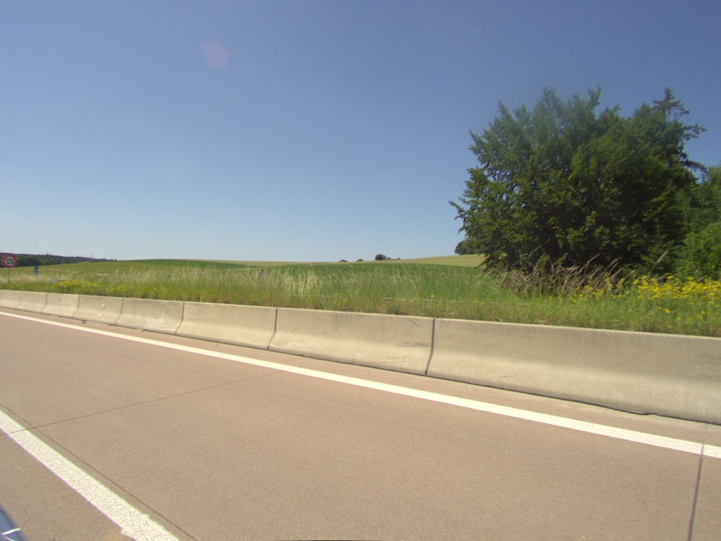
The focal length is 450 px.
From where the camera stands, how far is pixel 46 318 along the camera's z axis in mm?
16241

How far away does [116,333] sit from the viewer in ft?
37.4

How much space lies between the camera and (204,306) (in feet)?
34.1

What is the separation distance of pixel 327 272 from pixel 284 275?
195cm

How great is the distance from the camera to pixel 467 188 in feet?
148

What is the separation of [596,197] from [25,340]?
1447 inches

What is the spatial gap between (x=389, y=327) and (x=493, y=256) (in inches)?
1489

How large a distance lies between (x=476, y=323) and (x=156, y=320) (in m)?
8.83

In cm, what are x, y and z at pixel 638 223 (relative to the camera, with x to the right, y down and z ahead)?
(2275, -376, 3854)

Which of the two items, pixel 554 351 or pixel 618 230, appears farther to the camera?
pixel 618 230

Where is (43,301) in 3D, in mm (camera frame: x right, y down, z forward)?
(-12857, 1244, 17467)

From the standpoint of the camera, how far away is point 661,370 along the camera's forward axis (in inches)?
198

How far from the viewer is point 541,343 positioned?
5.81 meters

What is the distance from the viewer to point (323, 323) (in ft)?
26.3

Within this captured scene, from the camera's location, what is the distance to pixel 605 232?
33305mm

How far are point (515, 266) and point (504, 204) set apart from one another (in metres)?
5.71

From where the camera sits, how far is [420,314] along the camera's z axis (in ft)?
23.6

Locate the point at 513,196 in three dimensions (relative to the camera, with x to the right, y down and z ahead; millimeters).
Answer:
(12431, -5892, 37720)

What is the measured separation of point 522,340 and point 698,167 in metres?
53.4

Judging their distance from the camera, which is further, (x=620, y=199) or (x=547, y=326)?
(x=620, y=199)

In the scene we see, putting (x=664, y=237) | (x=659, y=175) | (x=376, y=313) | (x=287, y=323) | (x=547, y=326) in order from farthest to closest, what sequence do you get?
(x=659, y=175), (x=664, y=237), (x=287, y=323), (x=376, y=313), (x=547, y=326)

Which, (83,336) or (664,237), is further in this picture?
(664,237)

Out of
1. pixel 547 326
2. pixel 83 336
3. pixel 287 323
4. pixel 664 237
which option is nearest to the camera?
pixel 547 326
